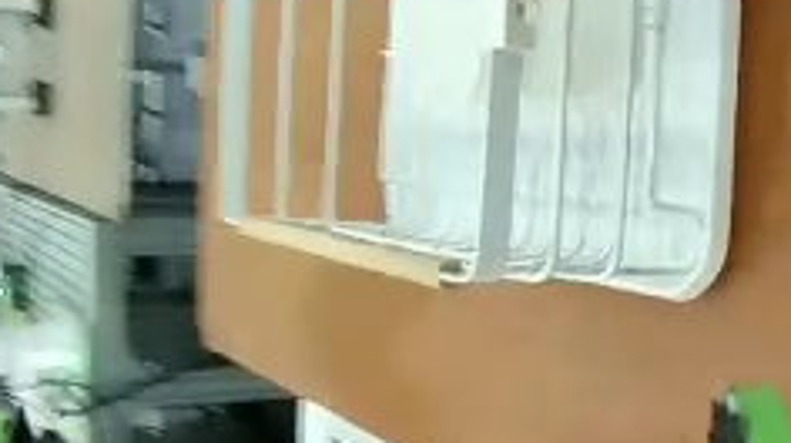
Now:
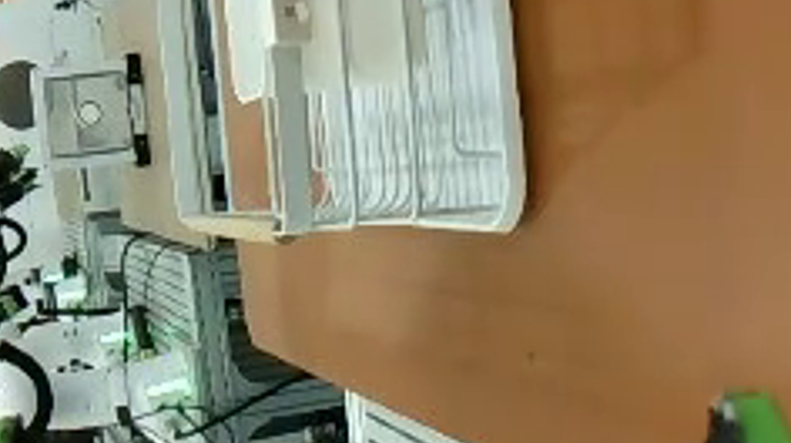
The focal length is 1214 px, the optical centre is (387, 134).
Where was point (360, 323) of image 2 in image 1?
[382, 354]
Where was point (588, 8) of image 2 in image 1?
out of view
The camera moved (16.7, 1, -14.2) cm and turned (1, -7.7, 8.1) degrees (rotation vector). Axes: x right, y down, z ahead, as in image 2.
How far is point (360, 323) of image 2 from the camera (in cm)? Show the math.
Match in image 1: (382, 354)
Lens distortion: small
Without the rotation = (382, 354) rotated by (-1, 7.7, -8.1) degrees = (579, 365)
Shift in x = 579 - 360 = 219 px
Pixels from centre = 579 - 387 = 192 px
Depth = (focal length * move right - pixels from centre * move ahead) / shift = (1214 * 16.7 - 192 * (-14.2)) / 219 = (20273.8 - (-2726.4)) / 219 = 23000.2 / 219 = 105.0 cm
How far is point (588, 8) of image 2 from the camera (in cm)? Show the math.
Match in image 1: out of view, so can't triangulate
Depth by eye ~ 62.8 cm
